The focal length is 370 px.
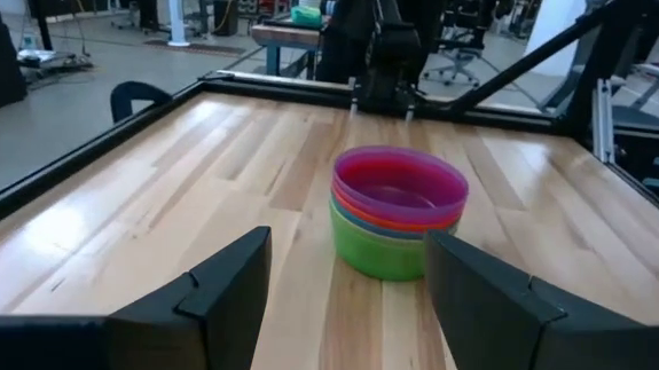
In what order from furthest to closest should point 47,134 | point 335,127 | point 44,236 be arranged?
point 47,134, point 335,127, point 44,236

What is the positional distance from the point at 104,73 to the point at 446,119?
402.8 centimetres

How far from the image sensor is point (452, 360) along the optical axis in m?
0.264

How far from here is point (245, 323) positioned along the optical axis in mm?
82

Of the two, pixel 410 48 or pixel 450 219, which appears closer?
pixel 450 219

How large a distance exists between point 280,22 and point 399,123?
1.389 m

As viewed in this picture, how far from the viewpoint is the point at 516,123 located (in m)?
0.714

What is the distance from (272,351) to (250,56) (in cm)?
448.7

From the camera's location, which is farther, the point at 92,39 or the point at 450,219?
the point at 92,39

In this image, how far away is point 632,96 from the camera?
2.395m

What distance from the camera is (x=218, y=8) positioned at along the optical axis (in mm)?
5158

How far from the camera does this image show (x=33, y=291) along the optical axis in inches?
10.83

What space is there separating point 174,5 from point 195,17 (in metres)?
0.512

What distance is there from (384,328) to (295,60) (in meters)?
2.056

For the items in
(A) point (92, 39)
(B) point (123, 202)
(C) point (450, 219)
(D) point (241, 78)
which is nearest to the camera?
(C) point (450, 219)

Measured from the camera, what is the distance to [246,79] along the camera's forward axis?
792mm

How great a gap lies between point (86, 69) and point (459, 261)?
4679 mm

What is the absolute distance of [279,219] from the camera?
1.285 ft

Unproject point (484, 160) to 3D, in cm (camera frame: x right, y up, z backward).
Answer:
(23.7, 3.7, -57.4)

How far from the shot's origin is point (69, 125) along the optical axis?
2585 millimetres

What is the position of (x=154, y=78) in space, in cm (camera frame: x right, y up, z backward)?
(-177.5, 108.0, -368.5)

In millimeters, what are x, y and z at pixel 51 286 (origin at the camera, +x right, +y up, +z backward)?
(-217, -79, -281)

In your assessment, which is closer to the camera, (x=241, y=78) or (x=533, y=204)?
(x=533, y=204)
